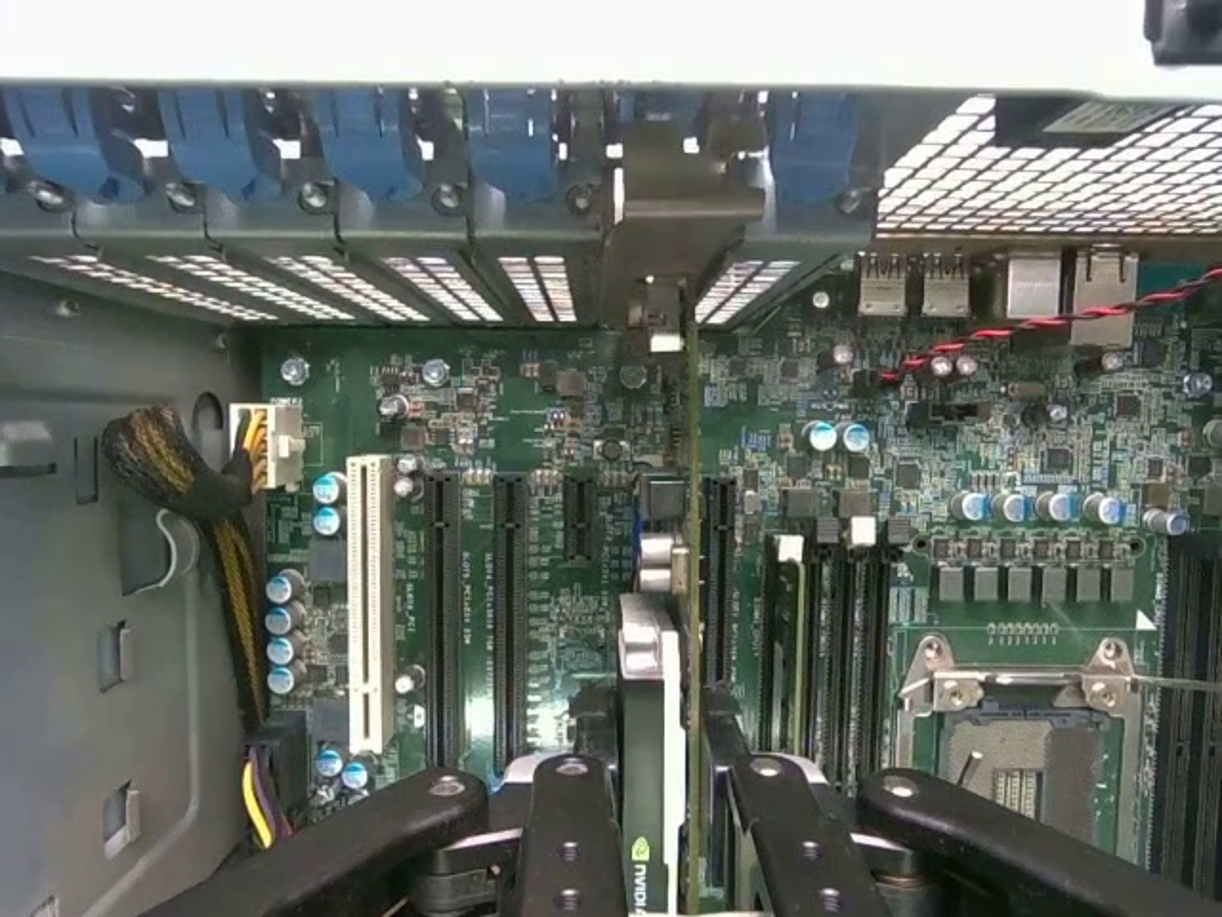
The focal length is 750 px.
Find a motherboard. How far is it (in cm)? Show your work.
Pixel: (936, 554)
Edge pixels: (268, 522), (1166, 577)
Apparent span = sqrt((1166 - 268)^2 + (577 - 522)^2) = 900 px
Physical span ≈ 27.6 cm
Depth = focal length * physical span / apparent span = 750 * 27.6 / 900 = 23.0 cm
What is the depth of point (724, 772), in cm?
10.9
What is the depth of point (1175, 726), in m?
0.229
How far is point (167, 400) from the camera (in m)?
0.188
